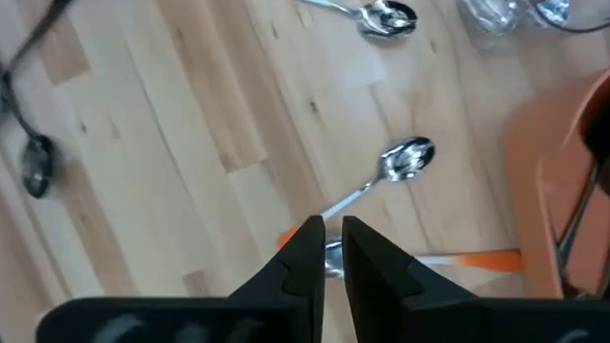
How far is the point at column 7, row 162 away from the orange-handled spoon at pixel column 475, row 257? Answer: 47.7 centimetres.
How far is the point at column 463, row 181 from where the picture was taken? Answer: 30.5 centimetres.
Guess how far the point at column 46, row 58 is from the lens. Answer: 32.6 centimetres.
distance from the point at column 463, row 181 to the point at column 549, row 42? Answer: 13.7 centimetres.
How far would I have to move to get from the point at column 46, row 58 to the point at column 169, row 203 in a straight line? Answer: 18.8 centimetres.
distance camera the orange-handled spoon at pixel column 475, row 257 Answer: 30.9 centimetres.
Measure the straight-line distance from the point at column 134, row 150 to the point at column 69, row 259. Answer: 14.2 centimetres.
